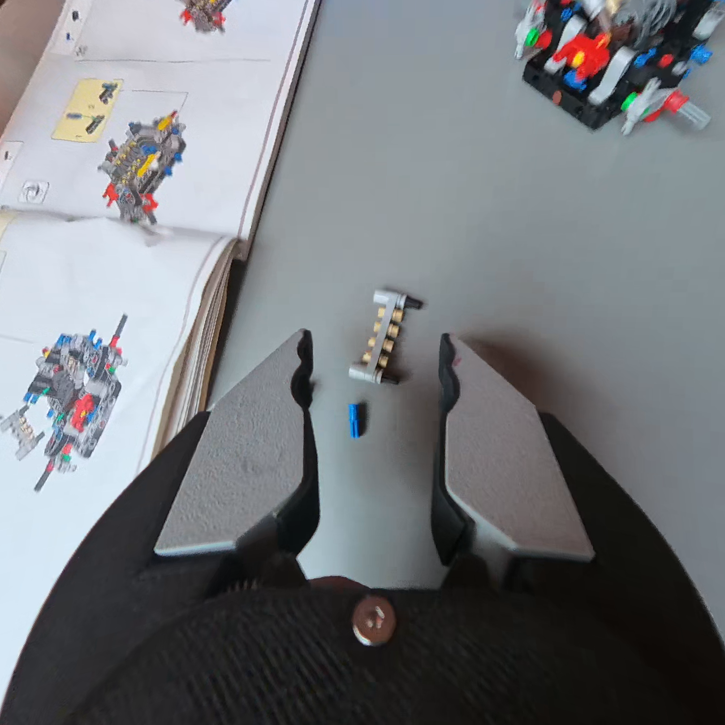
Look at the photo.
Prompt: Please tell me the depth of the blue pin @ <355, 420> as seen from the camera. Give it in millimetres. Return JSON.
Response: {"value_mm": 168}

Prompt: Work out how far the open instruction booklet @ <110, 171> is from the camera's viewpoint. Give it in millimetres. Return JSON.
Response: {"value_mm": 232}

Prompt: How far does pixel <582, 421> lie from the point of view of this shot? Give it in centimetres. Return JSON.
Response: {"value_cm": 16}

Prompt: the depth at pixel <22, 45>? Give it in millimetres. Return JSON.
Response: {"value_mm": 288}

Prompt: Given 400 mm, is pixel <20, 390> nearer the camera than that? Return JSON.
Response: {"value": true}

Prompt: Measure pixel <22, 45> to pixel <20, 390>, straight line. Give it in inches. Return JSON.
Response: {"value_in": 11}

